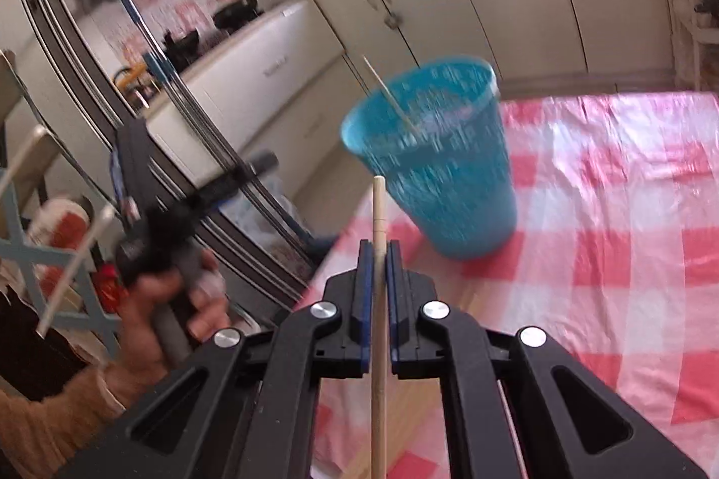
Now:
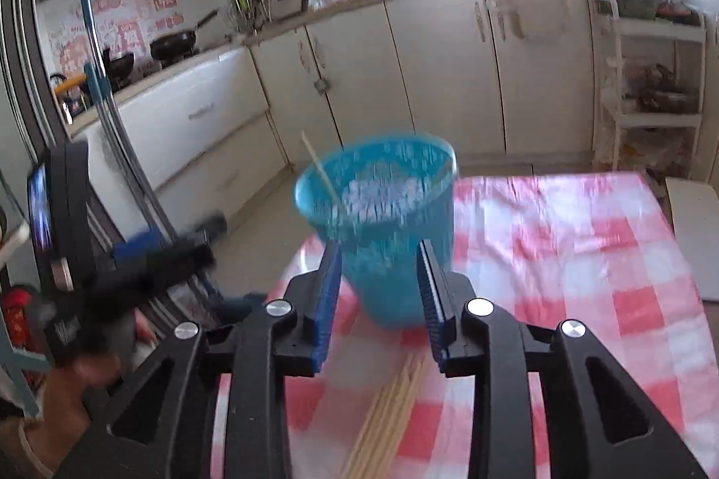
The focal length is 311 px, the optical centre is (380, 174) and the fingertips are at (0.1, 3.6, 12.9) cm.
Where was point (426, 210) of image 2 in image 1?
[462, 135]
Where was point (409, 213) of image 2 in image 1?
[442, 139]
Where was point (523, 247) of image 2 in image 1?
[592, 172]
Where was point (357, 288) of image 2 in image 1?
[415, 219]
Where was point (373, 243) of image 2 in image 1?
[413, 173]
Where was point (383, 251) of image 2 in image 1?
[425, 180]
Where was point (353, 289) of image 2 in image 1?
[411, 219]
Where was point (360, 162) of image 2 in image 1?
[411, 92]
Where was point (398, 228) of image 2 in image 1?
[435, 155]
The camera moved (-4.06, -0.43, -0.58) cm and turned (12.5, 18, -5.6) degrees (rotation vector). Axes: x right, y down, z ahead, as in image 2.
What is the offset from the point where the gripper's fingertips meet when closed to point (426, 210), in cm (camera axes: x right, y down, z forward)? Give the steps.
In image 1: (462, 135)
Lens distortion: small
With the camera's turn undone = (462, 135) rotated by (-12.5, -18, 5.6) degrees = (362, 207)
Disparity in x = 362 - 426 = -64 px
Pixels from centre = 362 - 380 = -18 px
Depth = (focal length * move right - pixels from centre * move ahead) / disparity = (311 * (-4.06) - (-18) * (-0.58)) / (-64) = (-1262.66 - 10.44) / (-64) = -1273.1 / (-64) = 19.9 cm
Right of the camera = (x - centre x) * depth / focal length = (426 - 380) * 19.9 / 311 = 2.9 cm
Down from the camera = (y - centre y) * depth / focal length = (210 - 174) * 19.9 / 311 = 2.3 cm
From the fingertips = (right, down, depth) - fingertips = (2.9, 2.3, 19.9) - (0.1, 3.6, 12.9) = (2.8, -1.3, 7.0) cm
Between the fingers? no
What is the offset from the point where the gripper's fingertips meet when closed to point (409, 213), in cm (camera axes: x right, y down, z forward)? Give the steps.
In image 1: (442, 139)
Lens distortion: small
With the camera's turn undone = (442, 139) rotated by (-12.5, -18, 5.6) degrees = (343, 209)
Disparity in x = 343 - 409 = -66 px
Pixels from centre = 343 - 380 = -37 px
Depth = (focal length * move right - pixels from centre * move ahead) / disparity = (311 * (-4.06) - (-37) * (-0.58)) / (-66) = (-1262.66 - 21.46) / (-66) = -1284.12 / (-66) = 19.5 cm
Right of the camera = (x - centre x) * depth / focal length = (409 - 380) * 19.5 / 311 = 1.8 cm
Down from the camera = (y - centre y) * depth / focal length = (213 - 174) * 19.5 / 311 = 2.4 cm
From the fingertips = (right, down, depth) - fingertips = (1.8, 2.4, 19.5) - (0.1, 3.6, 12.9) = (1.7, -1.2, 6.6) cm
Between the fingers? no
